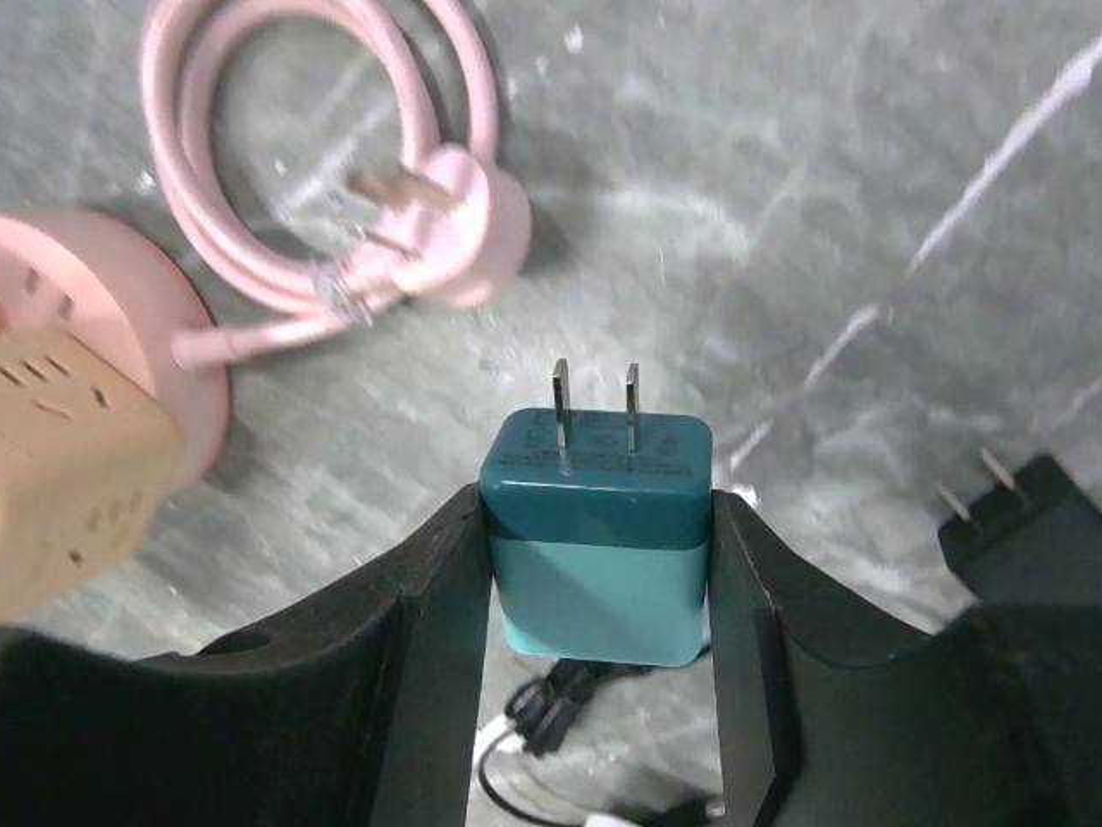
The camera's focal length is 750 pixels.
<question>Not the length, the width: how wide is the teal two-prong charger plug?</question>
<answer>Approximately 3.9 cm</answer>
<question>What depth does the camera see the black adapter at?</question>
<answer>Approximately 17.0 cm</answer>
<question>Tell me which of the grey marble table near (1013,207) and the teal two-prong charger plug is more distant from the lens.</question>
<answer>The grey marble table</answer>
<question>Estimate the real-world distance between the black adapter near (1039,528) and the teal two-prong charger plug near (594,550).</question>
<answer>Approximately 10.6 cm</answer>
